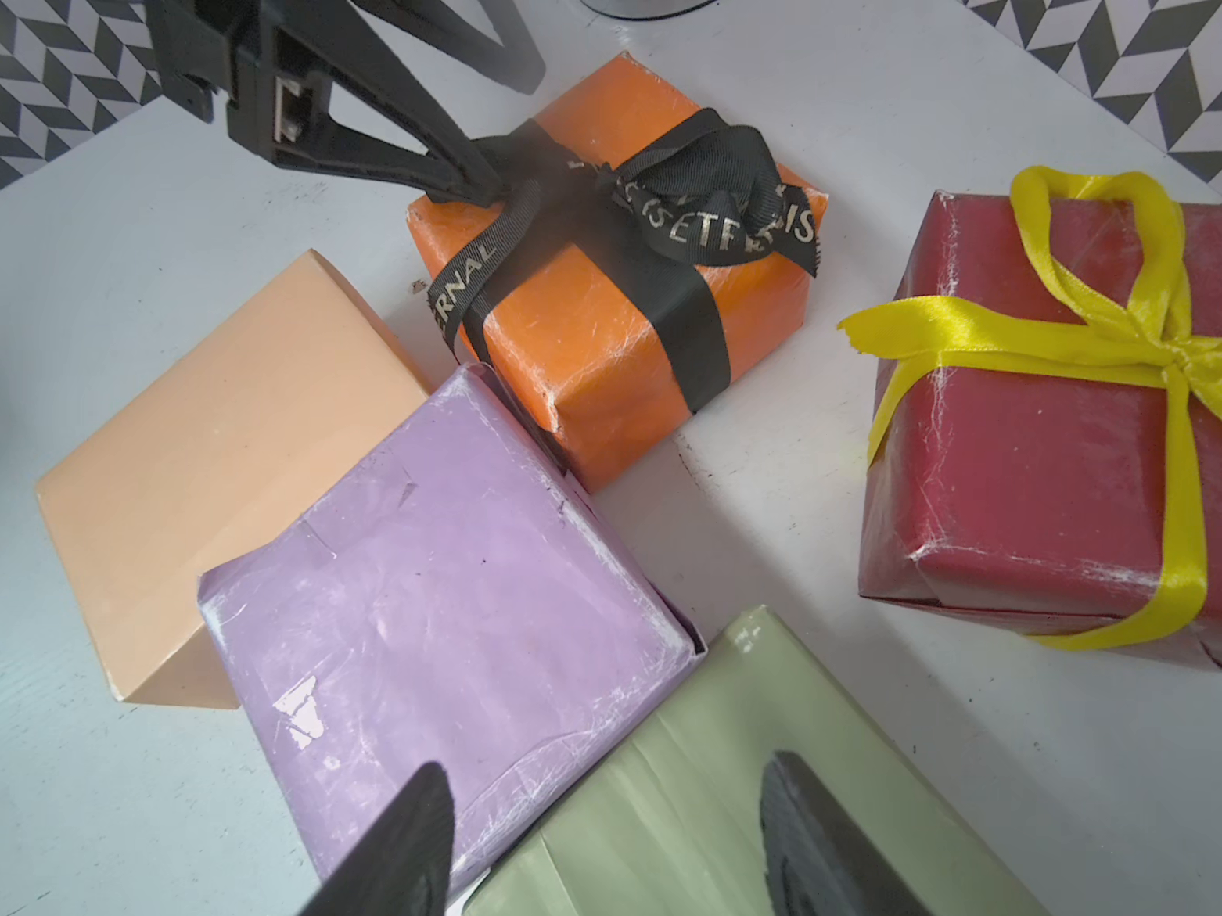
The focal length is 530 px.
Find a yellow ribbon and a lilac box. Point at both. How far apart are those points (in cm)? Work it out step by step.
Yellow ribbon: at (1137, 343), depth ≈ 17.1 cm
Lilac box: at (449, 623), depth ≈ 18.2 cm
Gap in the image plane ≈ 24.3 cm
Depth gap = 18.2 − 17.1 = 1.1 cm
Straight-line distance = √(gap in the image plane² + depth gap²) = √(24.3² + 1.1²) = 24.3 cm
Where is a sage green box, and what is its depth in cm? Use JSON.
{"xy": [641, 858], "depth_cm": 16.1}
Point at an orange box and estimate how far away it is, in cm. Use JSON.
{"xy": [573, 346], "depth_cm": 20.9}
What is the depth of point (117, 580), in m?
0.229
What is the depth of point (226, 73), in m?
0.164
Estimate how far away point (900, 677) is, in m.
0.222
